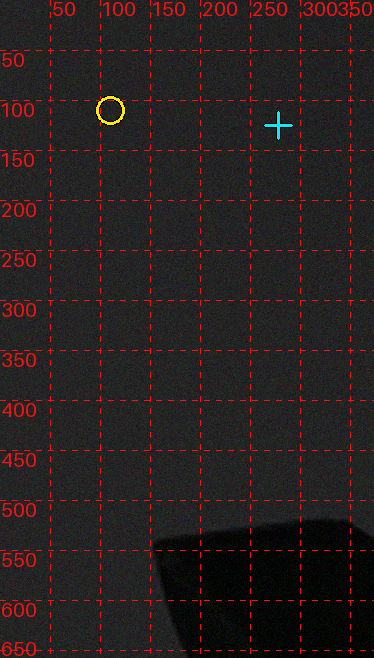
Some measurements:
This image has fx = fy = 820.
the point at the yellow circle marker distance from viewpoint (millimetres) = 310
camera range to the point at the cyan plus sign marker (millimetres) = 257
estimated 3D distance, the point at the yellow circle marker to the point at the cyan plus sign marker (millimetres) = 82
